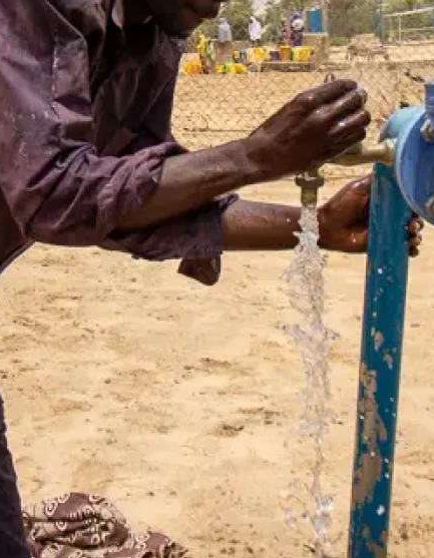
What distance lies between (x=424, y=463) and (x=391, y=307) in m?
1.53

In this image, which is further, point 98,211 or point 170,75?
point 170,75

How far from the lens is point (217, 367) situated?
3.99m

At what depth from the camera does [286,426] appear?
11.5 ft

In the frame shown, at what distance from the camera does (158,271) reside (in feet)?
17.3

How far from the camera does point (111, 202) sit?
4.86 feet

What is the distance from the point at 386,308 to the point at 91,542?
1.27m

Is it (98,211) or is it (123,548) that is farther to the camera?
(123,548)

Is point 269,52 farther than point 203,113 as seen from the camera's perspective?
Yes

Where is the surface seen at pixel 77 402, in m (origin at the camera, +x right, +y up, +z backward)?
(-0.49, -0.43, -3.69)

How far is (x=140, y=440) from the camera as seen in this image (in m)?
3.39

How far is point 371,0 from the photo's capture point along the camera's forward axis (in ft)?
88.7

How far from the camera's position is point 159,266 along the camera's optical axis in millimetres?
5393

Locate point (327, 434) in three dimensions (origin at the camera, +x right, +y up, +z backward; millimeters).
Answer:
(360, -507, -3442)

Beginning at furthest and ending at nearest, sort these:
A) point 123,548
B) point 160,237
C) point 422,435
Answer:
point 422,435, point 123,548, point 160,237

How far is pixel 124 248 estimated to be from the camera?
1.79 metres

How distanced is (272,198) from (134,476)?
4.19 metres

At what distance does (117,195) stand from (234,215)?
0.48 metres

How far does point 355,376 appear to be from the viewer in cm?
390

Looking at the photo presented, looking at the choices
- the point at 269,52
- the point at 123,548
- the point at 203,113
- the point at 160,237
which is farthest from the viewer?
the point at 269,52

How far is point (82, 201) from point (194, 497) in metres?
1.76

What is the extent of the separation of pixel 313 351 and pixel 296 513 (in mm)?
1101

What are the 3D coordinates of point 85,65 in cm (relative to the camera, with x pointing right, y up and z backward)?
(-19, 31, -147)
